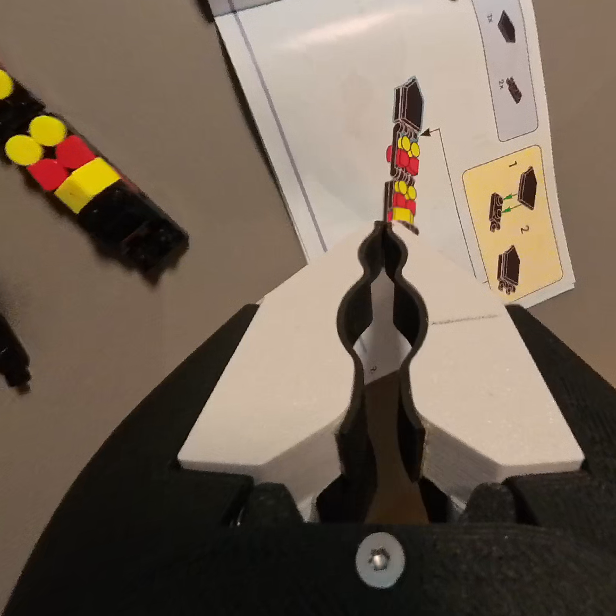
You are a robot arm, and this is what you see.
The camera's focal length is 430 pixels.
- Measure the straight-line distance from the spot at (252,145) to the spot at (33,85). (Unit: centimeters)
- 6.1 centimetres
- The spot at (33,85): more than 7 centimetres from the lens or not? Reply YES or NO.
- YES
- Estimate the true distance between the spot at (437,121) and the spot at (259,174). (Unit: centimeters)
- 6.5 centimetres
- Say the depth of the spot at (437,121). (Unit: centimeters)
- 13.9 centimetres
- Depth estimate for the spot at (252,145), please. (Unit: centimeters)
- 14.2 centimetres
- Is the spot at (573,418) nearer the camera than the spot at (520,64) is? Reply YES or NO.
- YES
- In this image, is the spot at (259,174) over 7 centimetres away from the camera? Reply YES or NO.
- YES
